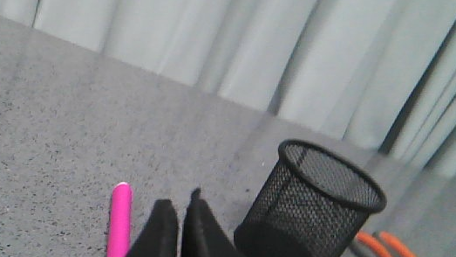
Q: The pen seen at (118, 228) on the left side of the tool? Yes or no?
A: Yes
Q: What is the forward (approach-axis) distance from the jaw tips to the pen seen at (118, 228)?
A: The pen seen at (118, 228): 16.3 centimetres.
